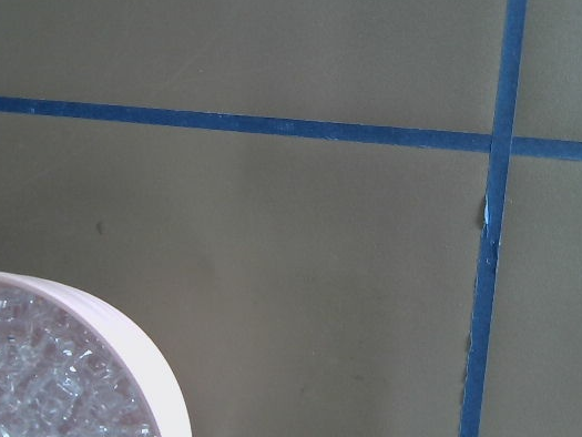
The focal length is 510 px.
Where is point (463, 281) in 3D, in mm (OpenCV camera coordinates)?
(96, 35, 287)

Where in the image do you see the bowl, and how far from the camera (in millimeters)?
[170,406], 241 millimeters

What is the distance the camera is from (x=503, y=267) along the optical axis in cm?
28.3

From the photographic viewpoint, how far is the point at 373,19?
0.29 m

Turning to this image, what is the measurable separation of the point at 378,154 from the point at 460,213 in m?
0.06

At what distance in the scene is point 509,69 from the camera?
282mm

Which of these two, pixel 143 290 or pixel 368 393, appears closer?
pixel 368 393

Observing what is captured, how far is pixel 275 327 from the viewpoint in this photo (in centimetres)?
30.5

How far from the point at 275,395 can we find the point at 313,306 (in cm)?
5.7

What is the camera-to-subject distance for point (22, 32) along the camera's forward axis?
33.4 cm

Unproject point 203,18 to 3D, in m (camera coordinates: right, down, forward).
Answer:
(-0.054, -0.123, 0.312)

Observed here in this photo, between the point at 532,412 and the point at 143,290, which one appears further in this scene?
the point at 143,290

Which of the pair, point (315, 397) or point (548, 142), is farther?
point (315, 397)

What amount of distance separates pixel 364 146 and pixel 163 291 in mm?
150

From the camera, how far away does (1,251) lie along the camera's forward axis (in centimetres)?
33.7

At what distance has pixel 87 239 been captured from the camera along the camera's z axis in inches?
12.84

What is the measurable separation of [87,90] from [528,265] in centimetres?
28.5

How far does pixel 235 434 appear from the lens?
310 millimetres
